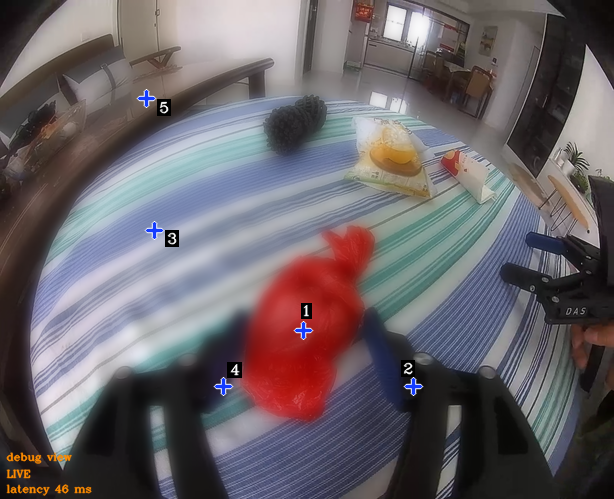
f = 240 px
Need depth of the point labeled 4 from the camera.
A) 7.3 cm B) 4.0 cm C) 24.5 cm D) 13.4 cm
A)
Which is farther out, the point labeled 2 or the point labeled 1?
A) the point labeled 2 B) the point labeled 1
B)
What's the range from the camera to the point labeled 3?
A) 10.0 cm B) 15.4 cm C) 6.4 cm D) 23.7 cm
B)
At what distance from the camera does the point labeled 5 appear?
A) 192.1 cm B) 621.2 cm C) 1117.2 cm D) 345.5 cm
A)
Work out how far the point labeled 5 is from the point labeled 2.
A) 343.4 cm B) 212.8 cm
A)
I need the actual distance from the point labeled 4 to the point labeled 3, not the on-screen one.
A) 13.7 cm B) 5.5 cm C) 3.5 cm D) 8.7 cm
A)
